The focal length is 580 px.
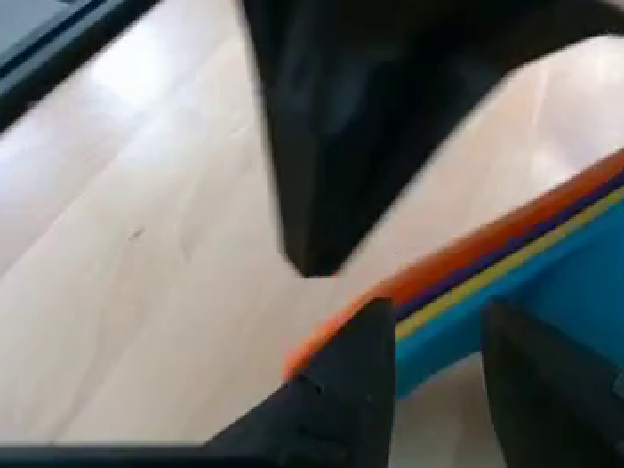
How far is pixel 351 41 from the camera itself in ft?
0.300

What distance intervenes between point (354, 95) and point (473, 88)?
0.023 m

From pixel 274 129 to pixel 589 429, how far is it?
77 millimetres

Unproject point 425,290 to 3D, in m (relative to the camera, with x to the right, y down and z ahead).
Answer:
(0.025, 0.012, 0.122)

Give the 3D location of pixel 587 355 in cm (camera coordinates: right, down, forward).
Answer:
(3.8, 1.7, 7.5)

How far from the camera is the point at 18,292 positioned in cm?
18.5

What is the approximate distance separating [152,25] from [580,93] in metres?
0.198

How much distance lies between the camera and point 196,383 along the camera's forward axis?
6.41 inches

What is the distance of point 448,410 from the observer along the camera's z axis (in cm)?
15.3

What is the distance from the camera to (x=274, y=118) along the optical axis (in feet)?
0.366

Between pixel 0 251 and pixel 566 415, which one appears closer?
pixel 566 415

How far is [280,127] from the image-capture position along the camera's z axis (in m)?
0.111

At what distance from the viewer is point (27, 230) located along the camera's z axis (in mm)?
200

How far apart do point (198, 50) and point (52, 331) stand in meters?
0.143

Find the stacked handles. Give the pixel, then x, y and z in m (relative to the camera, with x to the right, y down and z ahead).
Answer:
(607, 203), at (0.058, -0.006, 0.105)

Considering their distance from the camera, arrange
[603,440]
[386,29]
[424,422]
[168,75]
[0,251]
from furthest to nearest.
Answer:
[168,75], [0,251], [424,422], [386,29], [603,440]

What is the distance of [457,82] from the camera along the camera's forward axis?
10.2 cm

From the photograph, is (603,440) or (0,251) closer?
(603,440)
